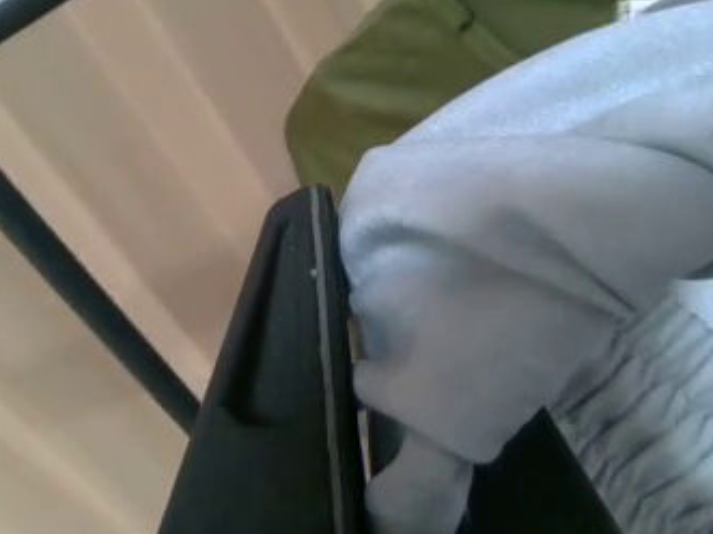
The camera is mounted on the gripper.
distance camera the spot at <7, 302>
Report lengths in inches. Somewhere near 27 in.
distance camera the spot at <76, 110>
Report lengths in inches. Somewhere near 24 in.
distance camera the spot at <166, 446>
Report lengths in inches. Somewhere near 33 in.
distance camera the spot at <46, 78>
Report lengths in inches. Somewhere near 23 in.
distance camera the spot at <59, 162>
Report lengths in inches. Somewhere near 25 in.
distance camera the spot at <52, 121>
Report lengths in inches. Somewhere near 24 in.
